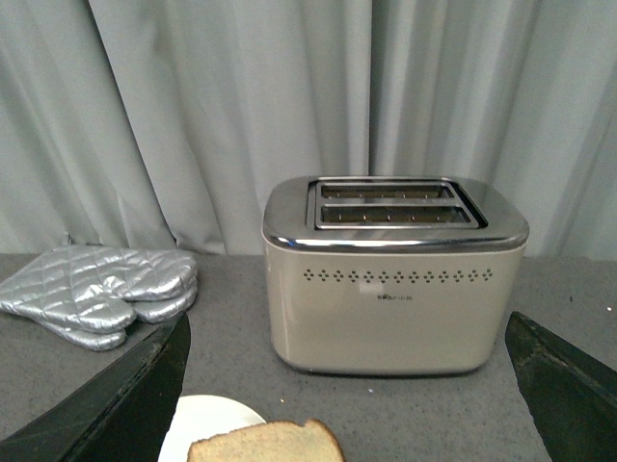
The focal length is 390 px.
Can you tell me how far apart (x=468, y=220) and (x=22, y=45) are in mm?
572

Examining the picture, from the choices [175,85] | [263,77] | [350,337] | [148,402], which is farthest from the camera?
[175,85]

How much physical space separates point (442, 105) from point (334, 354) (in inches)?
15.64

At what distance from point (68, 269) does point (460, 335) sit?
1.708 ft

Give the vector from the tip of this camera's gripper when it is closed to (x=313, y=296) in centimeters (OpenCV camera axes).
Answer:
(-0.3, 3.5, 25.9)

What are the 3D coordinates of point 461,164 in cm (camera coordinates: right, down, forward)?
(22.5, -10.6, 56.5)

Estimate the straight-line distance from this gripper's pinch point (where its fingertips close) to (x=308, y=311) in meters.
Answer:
0.275

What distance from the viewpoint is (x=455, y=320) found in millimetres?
370

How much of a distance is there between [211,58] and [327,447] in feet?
1.568

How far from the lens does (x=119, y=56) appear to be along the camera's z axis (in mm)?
462

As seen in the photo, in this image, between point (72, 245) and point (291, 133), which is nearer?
point (291, 133)

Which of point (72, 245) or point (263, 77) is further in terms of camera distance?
point (72, 245)

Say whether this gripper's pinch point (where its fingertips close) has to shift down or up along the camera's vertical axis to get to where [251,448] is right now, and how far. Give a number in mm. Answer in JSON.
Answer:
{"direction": "down", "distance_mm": 163}

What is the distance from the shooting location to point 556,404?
8.2cm

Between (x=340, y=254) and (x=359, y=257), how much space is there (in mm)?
16

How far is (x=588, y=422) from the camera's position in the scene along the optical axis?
2.94 inches

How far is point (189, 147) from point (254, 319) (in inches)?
10.31

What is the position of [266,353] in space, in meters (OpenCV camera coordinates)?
(-0.051, 0.141, 0.457)

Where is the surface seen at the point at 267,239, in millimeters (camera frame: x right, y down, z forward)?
(-38, 3, 351)

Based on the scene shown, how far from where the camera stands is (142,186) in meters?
0.567

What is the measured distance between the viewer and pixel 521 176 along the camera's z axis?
59.3 cm

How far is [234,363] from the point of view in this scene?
0.445 m

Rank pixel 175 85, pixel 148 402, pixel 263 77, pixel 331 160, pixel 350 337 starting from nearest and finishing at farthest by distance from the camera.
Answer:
pixel 148 402, pixel 350 337, pixel 263 77, pixel 175 85, pixel 331 160

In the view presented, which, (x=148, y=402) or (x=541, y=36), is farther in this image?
(x=541, y=36)

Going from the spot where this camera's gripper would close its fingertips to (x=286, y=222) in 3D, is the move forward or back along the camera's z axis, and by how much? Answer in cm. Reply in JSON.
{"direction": "forward", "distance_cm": 25.9}

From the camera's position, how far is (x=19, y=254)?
64.5cm

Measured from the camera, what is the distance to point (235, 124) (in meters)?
0.551
